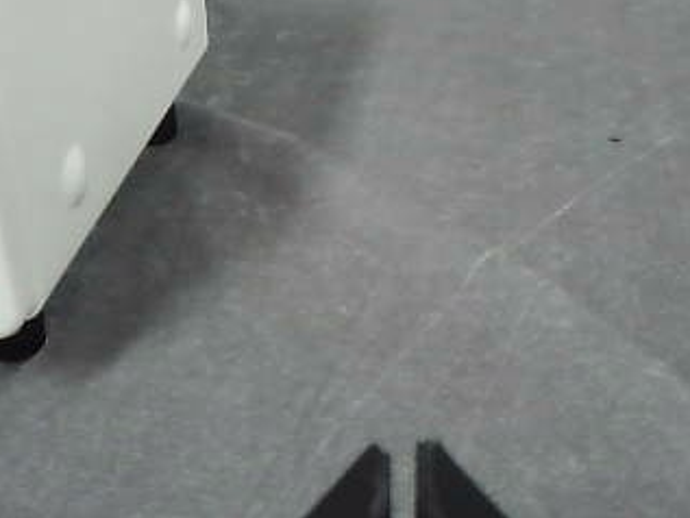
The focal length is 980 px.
(1) whats closer to the camera the surface at (549, 492) or the surface at (375, 475)
Solution: surface at (375, 475)
(2) How far from the surface at (327, 153) is the surface at (375, 475) in inches?
Solution: 13
(3) In this image, which is closer: the surface at (543, 401) or the surface at (438, 455)?
Solution: surface at (438, 455)
